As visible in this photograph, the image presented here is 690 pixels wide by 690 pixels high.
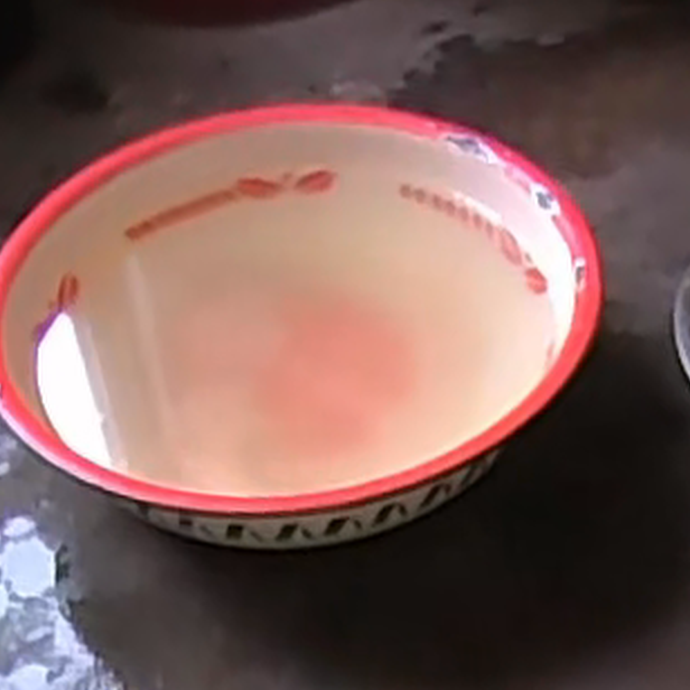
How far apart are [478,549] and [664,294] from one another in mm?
253

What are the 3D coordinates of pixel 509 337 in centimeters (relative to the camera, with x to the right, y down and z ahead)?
(10.1, -0.4, 88.4)

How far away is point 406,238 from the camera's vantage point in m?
0.936

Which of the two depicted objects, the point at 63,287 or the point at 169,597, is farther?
the point at 63,287

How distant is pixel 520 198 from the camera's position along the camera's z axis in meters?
0.896

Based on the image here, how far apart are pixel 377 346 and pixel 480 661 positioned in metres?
0.223

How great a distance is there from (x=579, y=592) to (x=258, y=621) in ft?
0.596

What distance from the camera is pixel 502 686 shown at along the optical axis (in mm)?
753

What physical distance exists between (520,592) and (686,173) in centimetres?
38.7

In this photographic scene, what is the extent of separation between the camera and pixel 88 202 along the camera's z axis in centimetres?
92.7

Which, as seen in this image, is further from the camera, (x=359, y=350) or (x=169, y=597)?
(x=359, y=350)

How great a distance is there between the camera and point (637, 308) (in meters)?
0.953

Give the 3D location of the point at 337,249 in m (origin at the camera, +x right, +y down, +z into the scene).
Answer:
(-0.005, -0.061, 0.941)

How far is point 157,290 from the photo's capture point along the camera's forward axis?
0.928 metres

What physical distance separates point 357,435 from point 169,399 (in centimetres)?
11.7

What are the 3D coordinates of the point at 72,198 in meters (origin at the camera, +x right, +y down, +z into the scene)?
(-0.172, -0.092, 0.917)

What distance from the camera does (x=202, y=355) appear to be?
2.940 ft

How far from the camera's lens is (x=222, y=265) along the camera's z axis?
94.1 centimetres

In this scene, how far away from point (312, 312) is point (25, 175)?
0.410 metres

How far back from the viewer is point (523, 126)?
1150 mm
